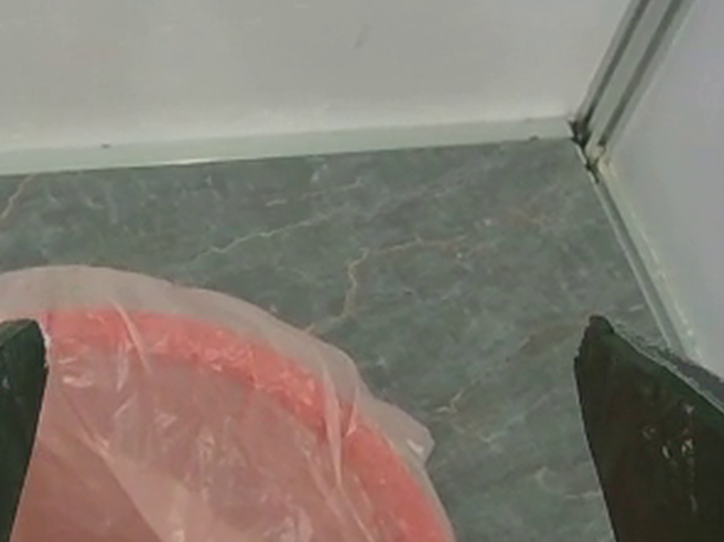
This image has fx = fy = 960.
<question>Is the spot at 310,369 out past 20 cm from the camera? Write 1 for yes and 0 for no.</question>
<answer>1</answer>
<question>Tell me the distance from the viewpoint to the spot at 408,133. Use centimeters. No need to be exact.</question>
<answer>75 cm.</answer>
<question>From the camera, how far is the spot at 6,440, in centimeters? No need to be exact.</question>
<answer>13 cm.</answer>
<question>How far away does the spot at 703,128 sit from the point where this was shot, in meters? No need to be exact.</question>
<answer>0.69 m.</answer>
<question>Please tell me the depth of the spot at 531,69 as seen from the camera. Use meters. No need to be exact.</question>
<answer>0.75 m.</answer>
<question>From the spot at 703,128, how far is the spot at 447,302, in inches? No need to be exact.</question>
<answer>9 in.</answer>
